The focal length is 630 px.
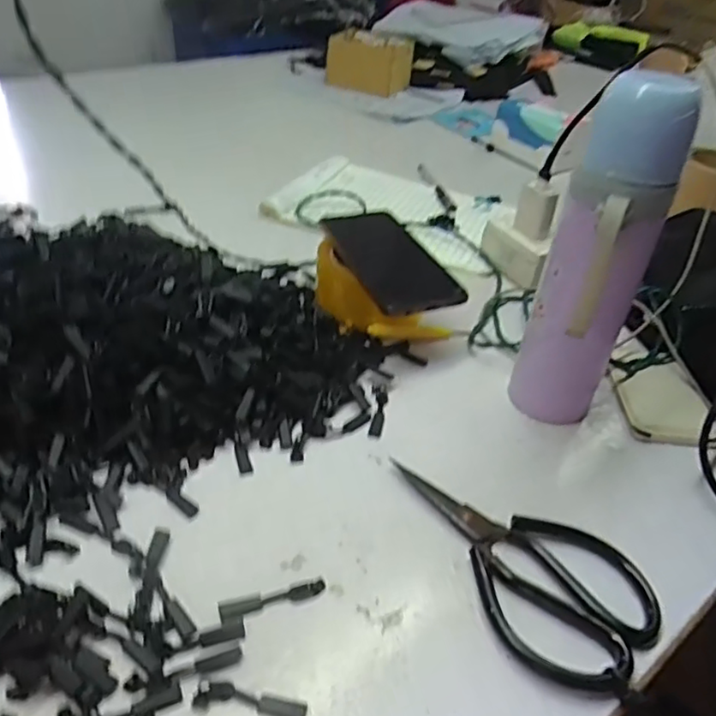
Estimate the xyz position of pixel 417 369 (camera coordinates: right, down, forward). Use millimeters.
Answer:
(50, 10, 524)

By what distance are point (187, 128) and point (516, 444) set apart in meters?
0.869

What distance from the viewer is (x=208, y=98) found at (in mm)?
1169

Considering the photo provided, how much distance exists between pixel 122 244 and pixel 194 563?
23.2 cm

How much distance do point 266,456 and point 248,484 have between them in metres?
0.026

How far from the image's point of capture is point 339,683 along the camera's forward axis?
12.62 inches

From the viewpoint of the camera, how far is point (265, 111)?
1.101m

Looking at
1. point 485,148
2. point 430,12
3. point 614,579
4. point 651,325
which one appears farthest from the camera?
point 430,12

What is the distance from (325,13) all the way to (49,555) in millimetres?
2331

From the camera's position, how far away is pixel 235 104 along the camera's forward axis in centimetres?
113.4

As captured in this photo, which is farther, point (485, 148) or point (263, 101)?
point (263, 101)

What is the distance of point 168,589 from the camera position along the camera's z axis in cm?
35.1

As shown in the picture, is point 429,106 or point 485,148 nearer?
point 485,148

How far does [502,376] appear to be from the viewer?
0.525 metres

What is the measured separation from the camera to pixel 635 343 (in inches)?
22.43

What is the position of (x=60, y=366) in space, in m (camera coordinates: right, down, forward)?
(-0.194, 0.006, 0.408)

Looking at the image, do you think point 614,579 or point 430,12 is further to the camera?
point 430,12

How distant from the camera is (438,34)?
1244mm

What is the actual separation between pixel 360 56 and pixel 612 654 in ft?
3.457

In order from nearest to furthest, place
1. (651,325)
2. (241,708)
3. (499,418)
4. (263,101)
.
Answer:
1. (241,708)
2. (499,418)
3. (651,325)
4. (263,101)

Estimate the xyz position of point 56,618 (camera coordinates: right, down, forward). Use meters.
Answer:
(-0.156, 0.135, 0.325)

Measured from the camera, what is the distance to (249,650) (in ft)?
1.077
